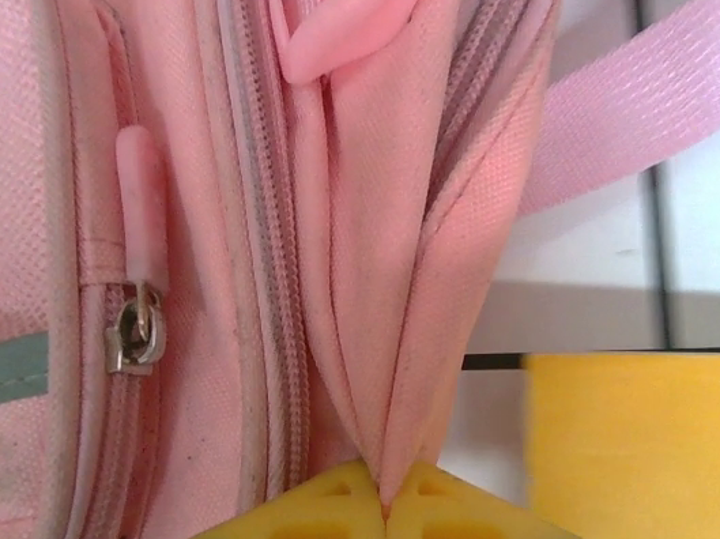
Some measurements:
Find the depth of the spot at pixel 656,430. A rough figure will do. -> 10 centimetres
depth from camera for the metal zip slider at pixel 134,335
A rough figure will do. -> 10 centimetres
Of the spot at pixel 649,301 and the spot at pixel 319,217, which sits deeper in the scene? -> the spot at pixel 649,301
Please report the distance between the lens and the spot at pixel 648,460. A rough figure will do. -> 10 centimetres
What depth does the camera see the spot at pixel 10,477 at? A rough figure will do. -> 11 centimetres
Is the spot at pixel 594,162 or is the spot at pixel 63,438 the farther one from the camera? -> the spot at pixel 594,162
